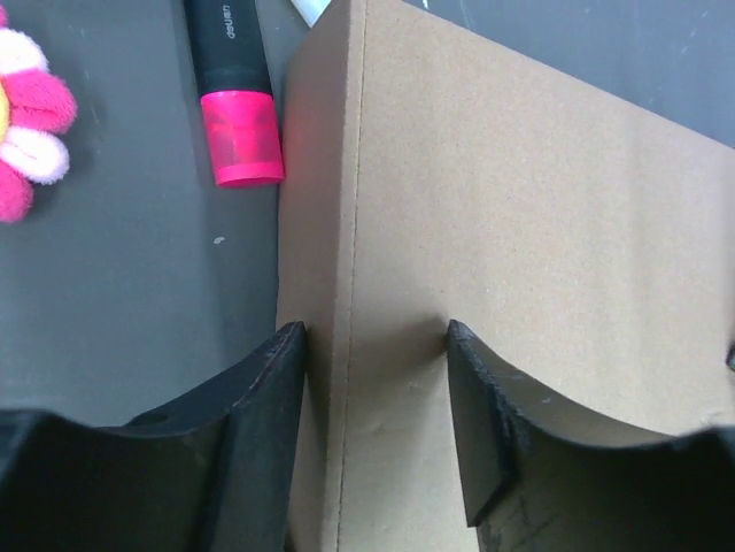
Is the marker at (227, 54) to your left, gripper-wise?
yes
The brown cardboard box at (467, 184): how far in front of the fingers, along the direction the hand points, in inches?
1.6 in.
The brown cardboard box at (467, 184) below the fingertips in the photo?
No.
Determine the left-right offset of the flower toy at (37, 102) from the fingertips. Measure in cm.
My estimate is 10.0 cm to the left.
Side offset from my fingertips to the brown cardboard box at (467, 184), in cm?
I'd say 3.1 cm to the right.
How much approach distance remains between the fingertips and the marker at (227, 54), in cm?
The marker at (227, 54) is 8.4 cm ahead.
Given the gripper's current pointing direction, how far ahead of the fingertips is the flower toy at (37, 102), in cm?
Roughly 4.0 cm.
